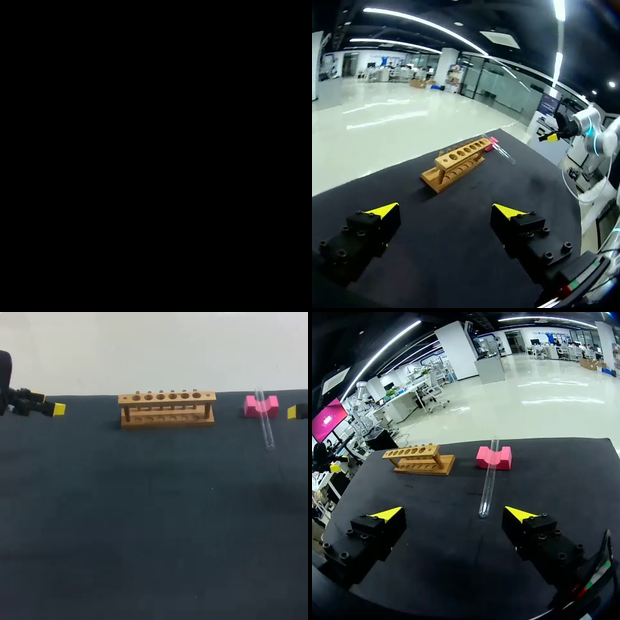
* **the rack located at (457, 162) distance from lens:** 312 mm
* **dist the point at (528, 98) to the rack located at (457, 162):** 5938 mm
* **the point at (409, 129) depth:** 2253 mm
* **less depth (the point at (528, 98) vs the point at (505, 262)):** The point at (505, 262)
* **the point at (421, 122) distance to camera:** 2640 mm
